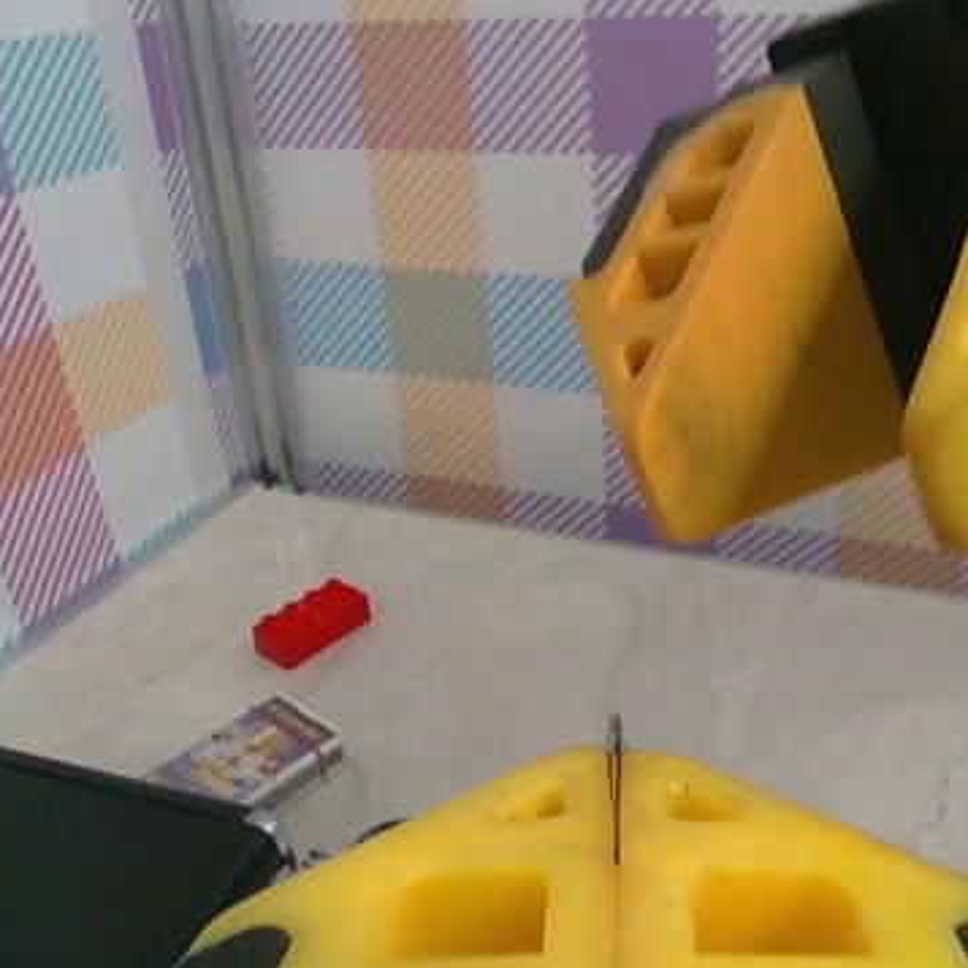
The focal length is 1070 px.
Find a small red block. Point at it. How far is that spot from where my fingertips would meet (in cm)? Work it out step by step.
Where the fingertips would meet: at (617, 815), depth: about 9.3 cm
Small red block: at (294, 633), depth: about 62.5 cm
Ahead = object depth - fingertip depth = 62.5 - 9.3 = 53.2 cm
Right of the fingertips: about -18.5 cm
Down from the fingertips: about 9.4 cm
Straight-line distance = sqrt(ahead^2 + right^2 + down^2) = sqrt(53.2^2 + (-18.5)^2 + 9.4^2) = 57.1 cm
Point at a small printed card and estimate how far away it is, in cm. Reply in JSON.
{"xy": [277, 749], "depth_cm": 52.9}
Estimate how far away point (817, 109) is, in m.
0.146
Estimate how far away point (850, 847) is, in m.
0.073
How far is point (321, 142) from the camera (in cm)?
78.8
